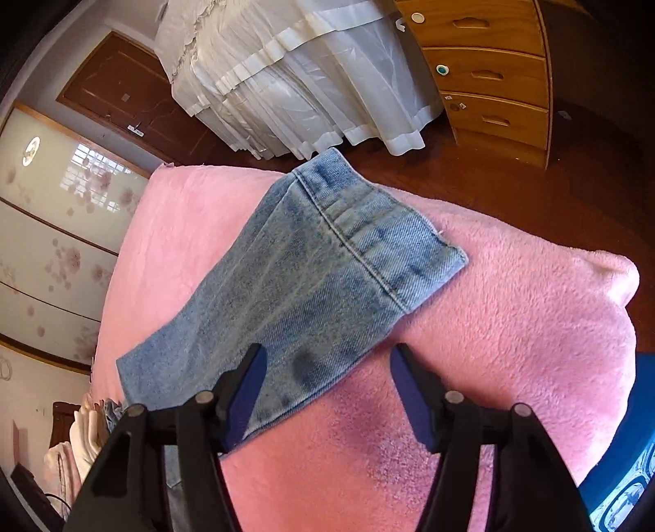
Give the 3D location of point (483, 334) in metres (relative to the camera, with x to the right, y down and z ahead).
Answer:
(0.064, 0.021, 0.087)

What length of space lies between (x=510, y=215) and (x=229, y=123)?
1.321 metres

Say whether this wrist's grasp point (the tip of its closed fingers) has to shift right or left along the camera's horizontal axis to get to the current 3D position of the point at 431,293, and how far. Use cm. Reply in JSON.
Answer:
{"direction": "right", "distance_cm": 4.4}

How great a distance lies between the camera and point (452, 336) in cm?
9.6

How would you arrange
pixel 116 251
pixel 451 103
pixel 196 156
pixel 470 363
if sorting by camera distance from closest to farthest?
pixel 470 363 → pixel 451 103 → pixel 116 251 → pixel 196 156

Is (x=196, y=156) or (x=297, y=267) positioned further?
(x=196, y=156)

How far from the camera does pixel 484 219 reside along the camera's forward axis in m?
0.114

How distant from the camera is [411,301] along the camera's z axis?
0.104m

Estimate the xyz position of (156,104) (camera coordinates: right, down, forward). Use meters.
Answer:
(-1.750, -1.807, 1.604)

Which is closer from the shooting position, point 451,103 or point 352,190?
point 352,190

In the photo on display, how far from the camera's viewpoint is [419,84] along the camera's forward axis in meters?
0.602

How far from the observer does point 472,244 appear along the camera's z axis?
10.7cm

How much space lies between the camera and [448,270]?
101 mm

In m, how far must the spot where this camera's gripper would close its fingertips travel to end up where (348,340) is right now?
0.017

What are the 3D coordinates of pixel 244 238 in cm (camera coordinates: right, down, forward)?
(-7.0, -3.6, 19.8)

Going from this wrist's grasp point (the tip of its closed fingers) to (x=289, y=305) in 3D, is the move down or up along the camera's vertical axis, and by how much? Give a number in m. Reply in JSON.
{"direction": "up", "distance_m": 0.023}

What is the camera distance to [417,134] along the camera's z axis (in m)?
0.664

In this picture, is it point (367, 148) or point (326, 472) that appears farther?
point (367, 148)

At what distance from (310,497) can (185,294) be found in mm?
258

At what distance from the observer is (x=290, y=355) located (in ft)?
0.438

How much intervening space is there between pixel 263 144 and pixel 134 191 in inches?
52.11

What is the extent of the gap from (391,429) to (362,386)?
2.6 centimetres

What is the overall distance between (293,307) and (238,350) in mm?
58

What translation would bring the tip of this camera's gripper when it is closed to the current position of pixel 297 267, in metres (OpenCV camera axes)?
(-0.020, -0.046, 0.022)

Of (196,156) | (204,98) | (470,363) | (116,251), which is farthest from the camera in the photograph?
(196,156)

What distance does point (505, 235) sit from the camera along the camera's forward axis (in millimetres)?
101

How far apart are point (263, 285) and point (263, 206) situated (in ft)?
0.208
